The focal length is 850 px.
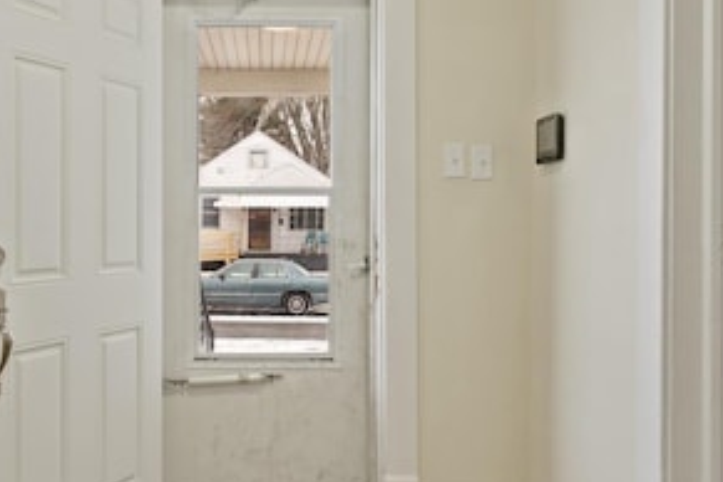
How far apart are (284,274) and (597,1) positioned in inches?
55.3

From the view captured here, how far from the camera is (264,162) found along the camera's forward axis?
10.2 ft

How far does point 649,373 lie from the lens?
209 cm

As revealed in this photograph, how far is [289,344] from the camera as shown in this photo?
3.13 metres

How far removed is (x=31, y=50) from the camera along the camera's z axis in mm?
2276

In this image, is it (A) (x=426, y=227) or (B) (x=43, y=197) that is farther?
(A) (x=426, y=227)

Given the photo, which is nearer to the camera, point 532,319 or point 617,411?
point 617,411

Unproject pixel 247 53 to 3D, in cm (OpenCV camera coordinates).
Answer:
(-42, -68, 308)

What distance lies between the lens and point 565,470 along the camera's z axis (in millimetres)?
2702

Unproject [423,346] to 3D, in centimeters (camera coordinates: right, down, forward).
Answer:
(20, 36, 298)

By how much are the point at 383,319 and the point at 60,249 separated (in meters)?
1.13

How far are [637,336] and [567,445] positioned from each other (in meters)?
0.64

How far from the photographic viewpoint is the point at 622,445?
229 centimetres

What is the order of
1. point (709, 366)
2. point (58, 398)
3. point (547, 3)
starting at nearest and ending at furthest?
1. point (709, 366)
2. point (58, 398)
3. point (547, 3)

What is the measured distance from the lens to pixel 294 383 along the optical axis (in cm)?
312

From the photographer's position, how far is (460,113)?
2.99 metres

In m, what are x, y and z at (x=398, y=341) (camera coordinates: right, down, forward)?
(0.12, 0.34, 2.95)

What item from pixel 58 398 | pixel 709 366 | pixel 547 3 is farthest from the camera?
pixel 547 3

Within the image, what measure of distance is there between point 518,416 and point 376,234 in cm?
79

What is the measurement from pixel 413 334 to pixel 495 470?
55 centimetres

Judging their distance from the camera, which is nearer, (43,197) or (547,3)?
(43,197)

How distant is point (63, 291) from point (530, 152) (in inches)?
64.0

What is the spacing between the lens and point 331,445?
312cm
